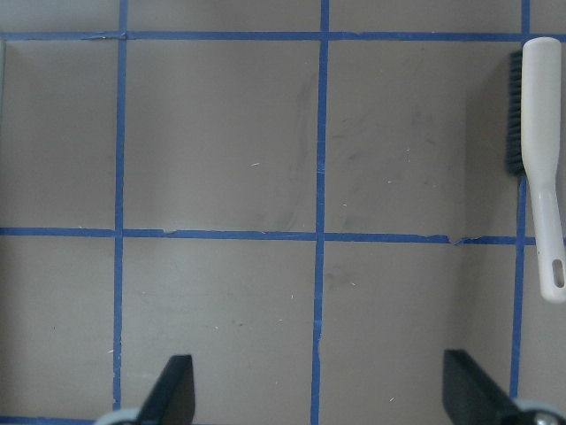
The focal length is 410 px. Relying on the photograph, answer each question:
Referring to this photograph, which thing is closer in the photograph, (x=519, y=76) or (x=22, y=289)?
(x=519, y=76)

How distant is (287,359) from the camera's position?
494 mm

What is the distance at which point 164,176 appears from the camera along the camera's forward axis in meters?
0.491

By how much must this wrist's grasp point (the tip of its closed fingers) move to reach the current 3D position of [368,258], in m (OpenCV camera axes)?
(0.088, -0.005, 0.326)

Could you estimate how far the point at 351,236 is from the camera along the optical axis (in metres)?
0.487

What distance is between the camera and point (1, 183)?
0.497 m

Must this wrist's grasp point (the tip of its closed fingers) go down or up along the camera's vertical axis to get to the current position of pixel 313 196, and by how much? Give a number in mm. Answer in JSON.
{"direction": "up", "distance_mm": 79}

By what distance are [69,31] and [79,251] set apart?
26.4 cm

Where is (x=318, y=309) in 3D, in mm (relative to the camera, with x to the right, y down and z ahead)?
(41, 114, 491)

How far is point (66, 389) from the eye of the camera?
1.651 feet

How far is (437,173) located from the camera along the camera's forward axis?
1.577 ft

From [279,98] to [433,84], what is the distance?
18.0 centimetres

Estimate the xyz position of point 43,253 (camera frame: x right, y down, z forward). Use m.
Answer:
(-0.293, 0.048, 0.499)

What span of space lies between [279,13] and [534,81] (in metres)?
0.288

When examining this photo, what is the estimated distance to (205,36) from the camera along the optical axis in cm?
48.3

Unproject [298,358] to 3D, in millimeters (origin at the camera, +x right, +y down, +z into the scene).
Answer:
(17, 173, 493)

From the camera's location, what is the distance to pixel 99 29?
19.17 inches

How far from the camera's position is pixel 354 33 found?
18.80 inches

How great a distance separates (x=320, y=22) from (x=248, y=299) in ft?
1.106

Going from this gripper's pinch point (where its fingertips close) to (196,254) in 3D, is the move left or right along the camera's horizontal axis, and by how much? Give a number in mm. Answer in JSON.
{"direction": "left", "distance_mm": 117}

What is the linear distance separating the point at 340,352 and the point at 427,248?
0.162 m

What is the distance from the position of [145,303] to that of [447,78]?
1.463ft

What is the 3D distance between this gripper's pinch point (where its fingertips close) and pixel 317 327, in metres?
0.341
